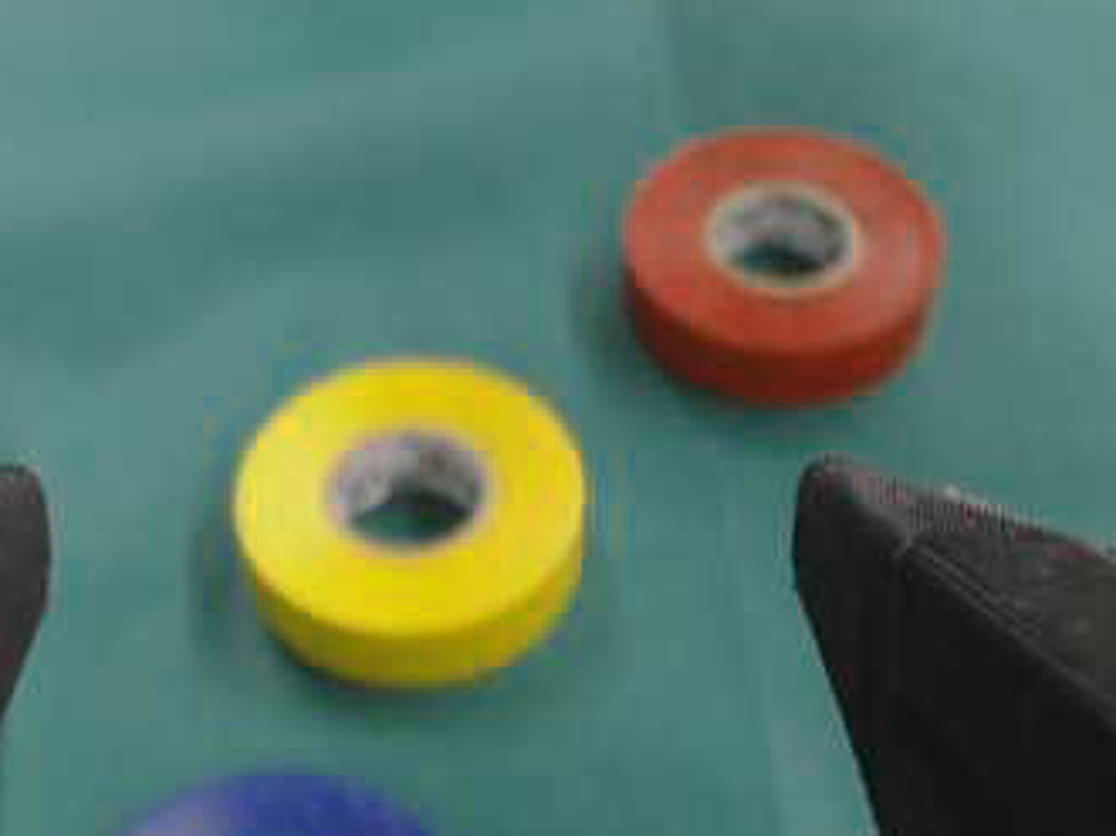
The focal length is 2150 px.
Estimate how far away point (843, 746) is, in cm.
43.3
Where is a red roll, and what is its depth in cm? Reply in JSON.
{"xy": [782, 255], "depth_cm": 52.6}
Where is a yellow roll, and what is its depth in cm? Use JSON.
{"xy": [377, 610], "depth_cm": 43.8}
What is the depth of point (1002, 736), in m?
0.124
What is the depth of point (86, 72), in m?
0.586
